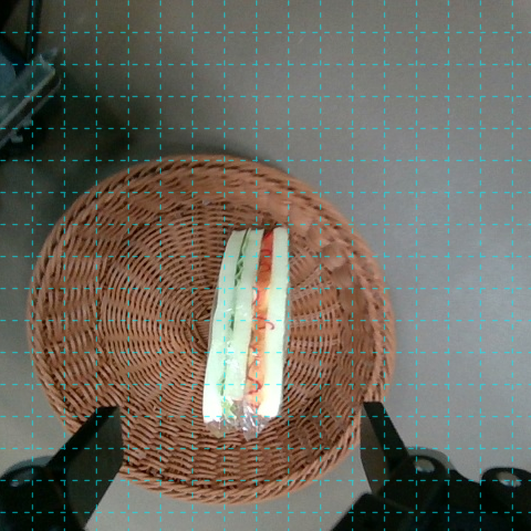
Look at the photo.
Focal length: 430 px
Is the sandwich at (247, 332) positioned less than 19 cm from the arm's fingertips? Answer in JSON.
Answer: {"result": true}
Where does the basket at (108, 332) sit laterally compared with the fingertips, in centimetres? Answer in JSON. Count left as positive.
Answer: {"left_cm": 15.7}
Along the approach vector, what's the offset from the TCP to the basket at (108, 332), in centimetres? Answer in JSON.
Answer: {"result_cm": 21.6}
